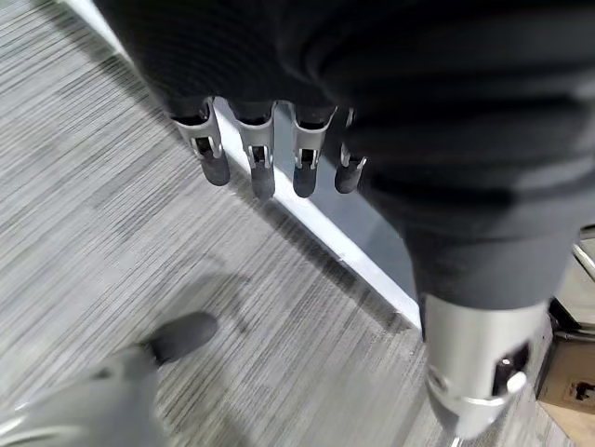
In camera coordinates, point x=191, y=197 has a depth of 0.537 metres.
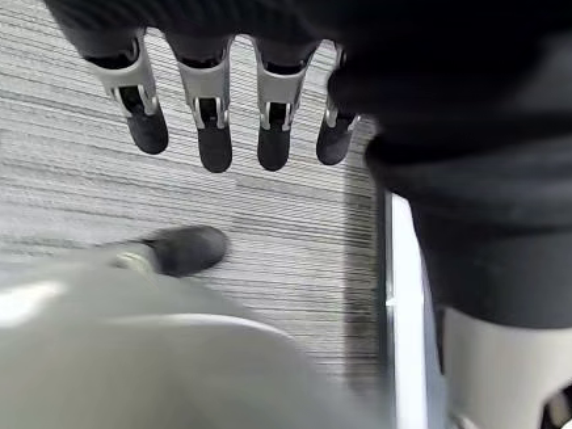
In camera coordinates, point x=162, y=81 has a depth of 0.579 metres.
